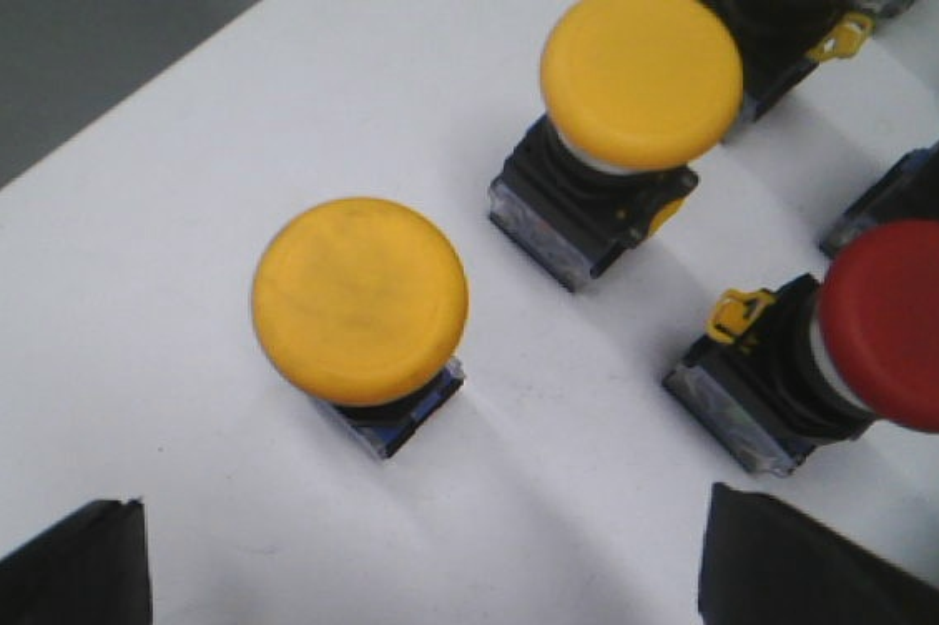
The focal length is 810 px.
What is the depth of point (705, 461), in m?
0.210
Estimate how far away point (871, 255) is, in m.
0.144
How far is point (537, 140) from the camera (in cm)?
18.5
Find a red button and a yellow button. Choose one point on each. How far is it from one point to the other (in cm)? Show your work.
Red button: at (888, 324), depth ≈ 14.0 cm
Yellow button: at (361, 300), depth ≈ 14.0 cm
Offset in the image plane ≈ 9.0 cm
Depth offset = 14.0 − 14.0 = 0.0 cm
Distance = √(offset in the image plane² + depth offset²) = √(9.0² + 0.0²) = 9.0 cm
